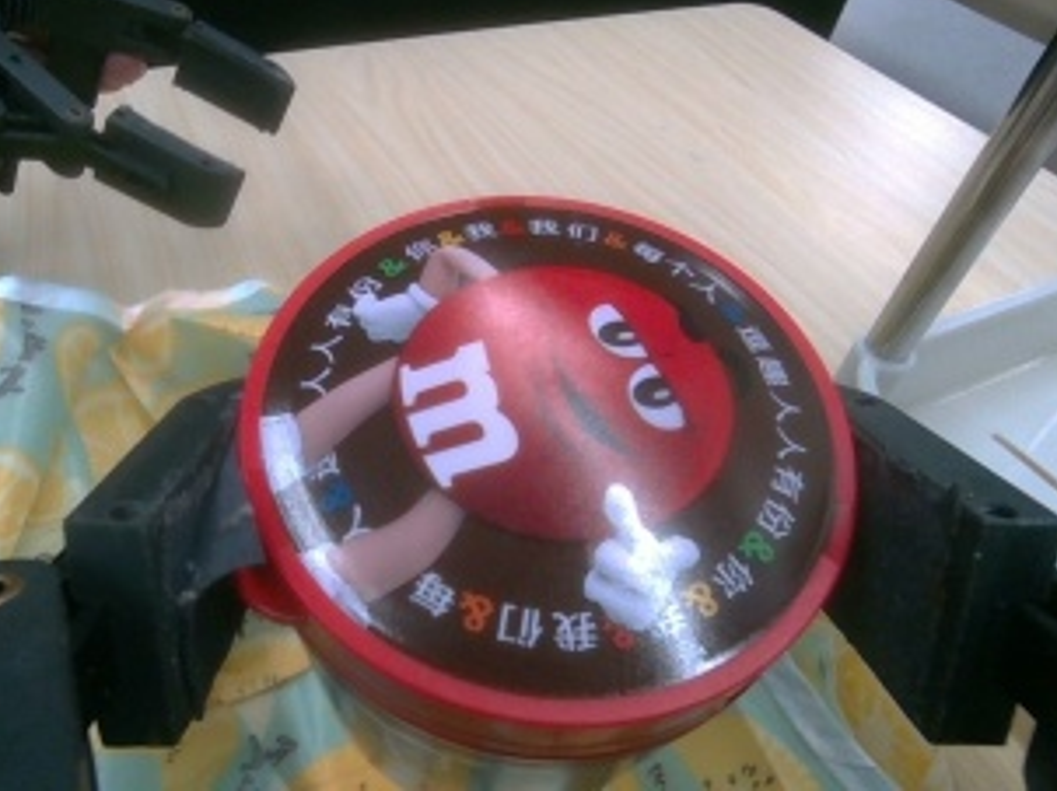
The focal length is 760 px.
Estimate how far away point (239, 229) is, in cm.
35.5
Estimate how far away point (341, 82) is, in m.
0.461
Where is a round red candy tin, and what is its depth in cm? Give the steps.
Location: (544, 442)
Edge pixels: (246, 477), (852, 477)
Span in the image = 852 − 246 = 606 px
Real span ≈ 6.2 cm
Depth = focal length × real span / span in the image = 760 × 6.2 / 606 = 7.8 cm
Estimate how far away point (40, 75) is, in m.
0.215
